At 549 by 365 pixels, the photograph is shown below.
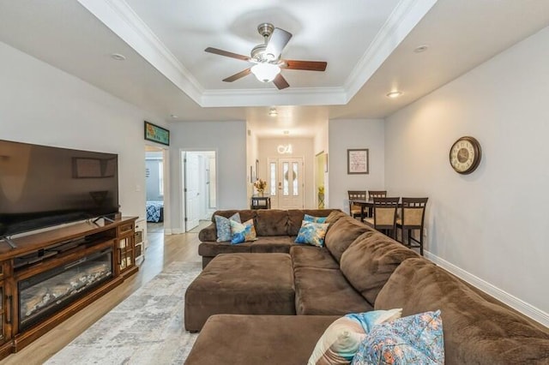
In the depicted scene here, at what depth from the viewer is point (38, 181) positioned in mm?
2479

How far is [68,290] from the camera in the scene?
2605 mm

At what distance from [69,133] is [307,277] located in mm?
3315

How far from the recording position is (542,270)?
240cm

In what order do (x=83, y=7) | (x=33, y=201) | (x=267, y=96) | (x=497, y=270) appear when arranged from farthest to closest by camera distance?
(x=267, y=96) > (x=497, y=270) > (x=33, y=201) > (x=83, y=7)

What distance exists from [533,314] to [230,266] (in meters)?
2.91

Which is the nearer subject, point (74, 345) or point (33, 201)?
point (74, 345)

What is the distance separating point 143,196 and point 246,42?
3349mm

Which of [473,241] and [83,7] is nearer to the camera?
[83,7]

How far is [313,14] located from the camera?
256cm

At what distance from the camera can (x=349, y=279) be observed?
2100mm

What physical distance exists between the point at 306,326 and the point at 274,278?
2.62 ft

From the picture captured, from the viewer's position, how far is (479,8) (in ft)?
6.88

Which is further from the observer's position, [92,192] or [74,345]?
[92,192]

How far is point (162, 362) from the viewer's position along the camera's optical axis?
6.06 feet

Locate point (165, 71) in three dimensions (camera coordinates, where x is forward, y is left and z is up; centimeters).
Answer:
(335, 139, 142)

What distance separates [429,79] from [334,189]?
9.77 ft

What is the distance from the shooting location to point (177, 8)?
7.98ft

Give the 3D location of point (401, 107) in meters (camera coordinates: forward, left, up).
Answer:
(5.01, -2.43, 1.43)

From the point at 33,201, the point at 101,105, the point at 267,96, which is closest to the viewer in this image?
the point at 33,201

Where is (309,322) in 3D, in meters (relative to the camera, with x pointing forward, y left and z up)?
(1.53, -0.20, -0.82)

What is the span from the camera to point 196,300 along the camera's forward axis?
2121mm

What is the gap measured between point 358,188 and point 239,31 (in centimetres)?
428
